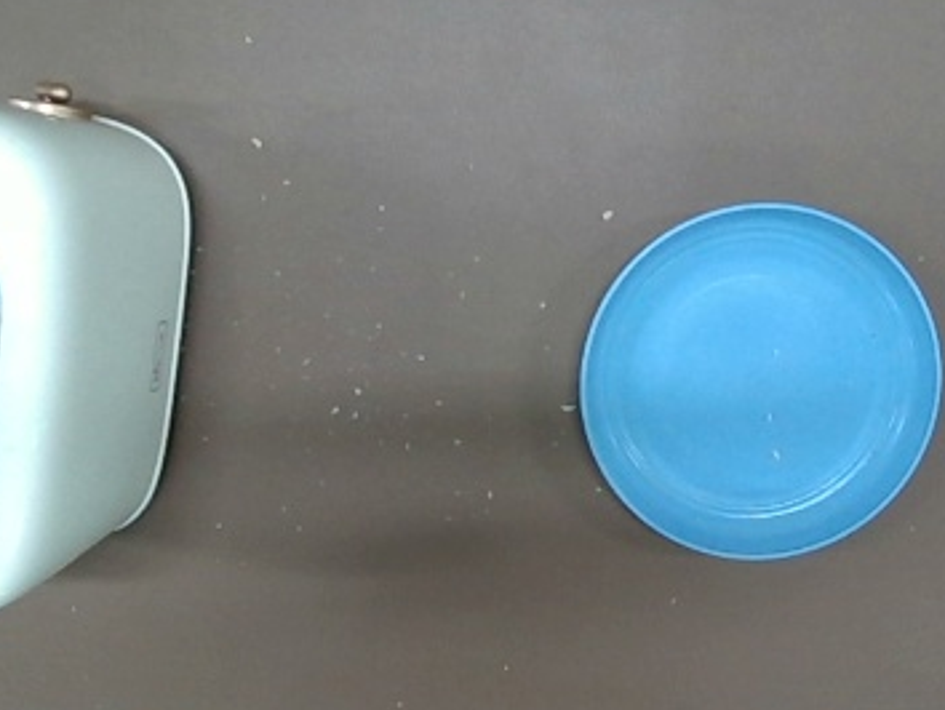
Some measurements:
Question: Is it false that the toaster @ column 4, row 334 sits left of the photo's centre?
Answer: no

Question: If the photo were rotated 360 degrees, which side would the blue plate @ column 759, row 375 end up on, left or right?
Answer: right

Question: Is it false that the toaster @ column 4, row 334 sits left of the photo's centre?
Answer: no

